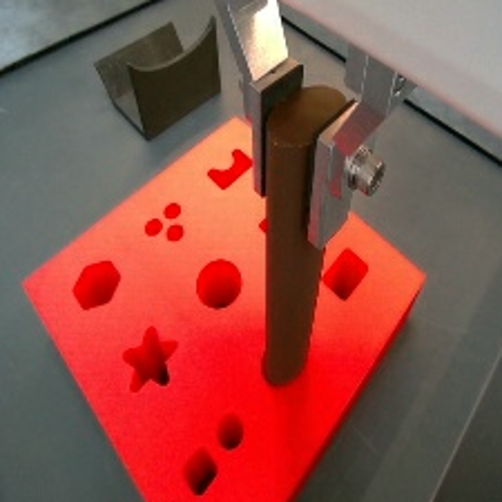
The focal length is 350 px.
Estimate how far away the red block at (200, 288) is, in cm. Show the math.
True span ≈ 22.3 cm
Edge pixels: (130, 199), (325, 446)
Span in the image = √((325 − 130)² + (446 − 199)²) = 315 px
Depth = focal length × true span / span in the image = 350 × 22.3 / 315 = 24.8 cm
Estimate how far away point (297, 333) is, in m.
0.190
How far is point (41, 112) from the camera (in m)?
0.443
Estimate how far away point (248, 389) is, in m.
0.233
